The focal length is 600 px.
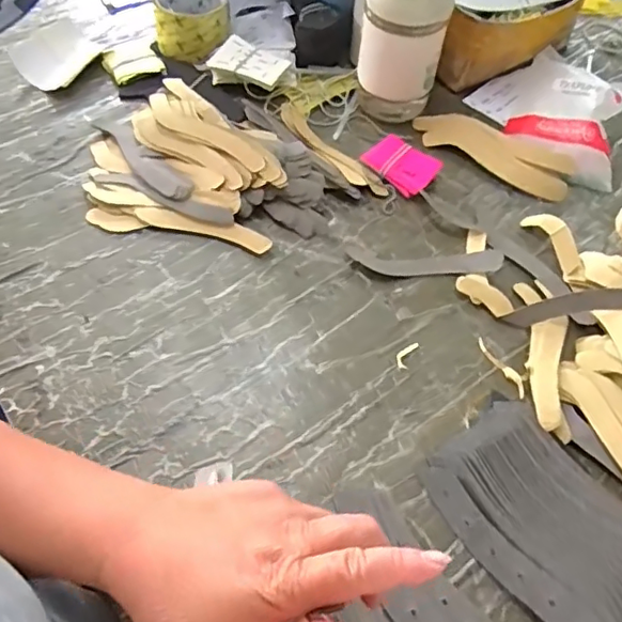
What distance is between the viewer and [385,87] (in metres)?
0.617

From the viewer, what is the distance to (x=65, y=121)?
63.7 centimetres

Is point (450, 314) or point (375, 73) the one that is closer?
point (450, 314)

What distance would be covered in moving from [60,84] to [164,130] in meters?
0.181

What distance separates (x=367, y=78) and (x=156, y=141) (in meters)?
0.229

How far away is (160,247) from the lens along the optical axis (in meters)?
0.548

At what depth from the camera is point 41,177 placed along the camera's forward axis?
591mm

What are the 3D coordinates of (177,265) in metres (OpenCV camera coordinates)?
(-0.121, -0.042, 0.537)

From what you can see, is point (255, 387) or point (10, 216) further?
point (10, 216)

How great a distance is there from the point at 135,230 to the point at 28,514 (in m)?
0.307

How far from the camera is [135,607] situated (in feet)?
0.948

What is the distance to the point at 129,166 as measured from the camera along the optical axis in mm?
594

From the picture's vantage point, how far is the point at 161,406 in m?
0.465

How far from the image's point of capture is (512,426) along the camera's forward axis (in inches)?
17.57

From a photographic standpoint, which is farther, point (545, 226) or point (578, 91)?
point (578, 91)

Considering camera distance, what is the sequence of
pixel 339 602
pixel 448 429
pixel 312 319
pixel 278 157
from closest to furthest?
1. pixel 339 602
2. pixel 448 429
3. pixel 312 319
4. pixel 278 157

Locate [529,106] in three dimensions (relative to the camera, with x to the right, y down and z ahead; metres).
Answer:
(0.236, -0.223, 0.648)

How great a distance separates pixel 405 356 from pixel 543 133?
0.302 metres

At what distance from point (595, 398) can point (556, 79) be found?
0.361 m

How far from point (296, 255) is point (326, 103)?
0.216m

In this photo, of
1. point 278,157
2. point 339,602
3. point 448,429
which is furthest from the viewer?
point 278,157

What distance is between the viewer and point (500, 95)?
682mm

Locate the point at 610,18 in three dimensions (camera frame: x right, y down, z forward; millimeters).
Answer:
(381, -375, 759)
